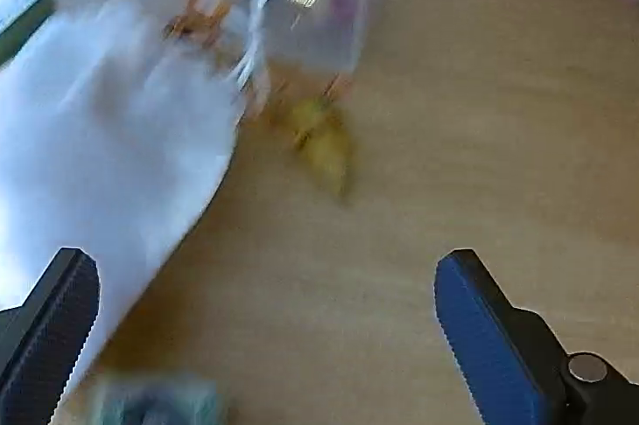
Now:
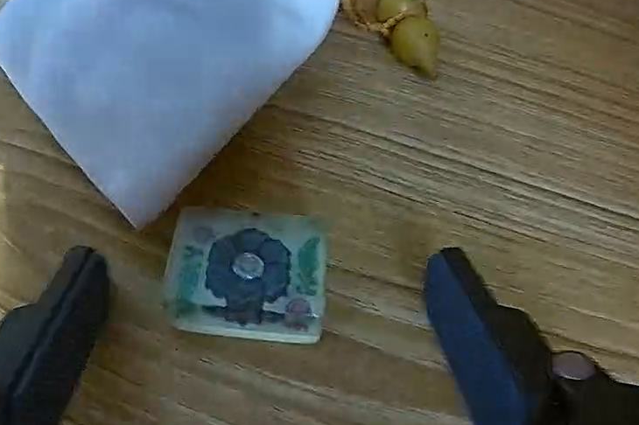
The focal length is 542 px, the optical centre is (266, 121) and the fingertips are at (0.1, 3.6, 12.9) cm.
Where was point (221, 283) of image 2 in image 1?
out of view
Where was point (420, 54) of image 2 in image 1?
[329, 177]
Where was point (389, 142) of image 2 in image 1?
[298, 275]
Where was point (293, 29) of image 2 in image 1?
[186, 188]
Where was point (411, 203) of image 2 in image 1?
[319, 338]
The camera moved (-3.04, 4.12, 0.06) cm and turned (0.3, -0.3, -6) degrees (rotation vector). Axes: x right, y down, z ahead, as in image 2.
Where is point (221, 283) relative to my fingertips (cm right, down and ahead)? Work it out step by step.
Same point in image 1: out of view, so can't triangulate
Depth ~ 11.4 cm
Right of the camera = (x - centre x) * depth / focal length = (221 - 266) * 11.4 / 542 = -0.9 cm
Down from the camera = (y - centre y) * depth / focal length = (283 - 121) * 11.4 / 542 = 3.4 cm
From the fingertips = (right, down, depth) - fingertips = (-0.9, 3.4, 11.4) - (0.1, 3.6, 12.9) = (-1.0, -0.2, -1.5) cm
Between the fingers? yes
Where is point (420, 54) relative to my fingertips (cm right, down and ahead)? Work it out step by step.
Same point in image 1: (329, 177)
Lens distortion: small
Corrected for the turn = (329, 177) rotated by (-0.3, 0.3, 6) degrees = (326, 186)
Disparity in y = 186 - 54 = 132 px
Pixels from centre = 186 - 121 = 65 px
Depth = (focal length * move down - pixels from centre * move ahead) / disparity = (542 * 4.12 - 65 * 0.06) / 132 = (2233.04 - 3.9) / 132 = 2229.14 / 132 = 16.9 cm
Right of the camera ~ 5.0 cm
Down from the camera ~ -2.1 cm
From the fingertips = (right, down, depth) - fingertips = (5.0, -2.1, 16.9) - (0.1, 3.6, 12.9) = (4.9, -5.7, 4.0) cm
Between the fingers? no
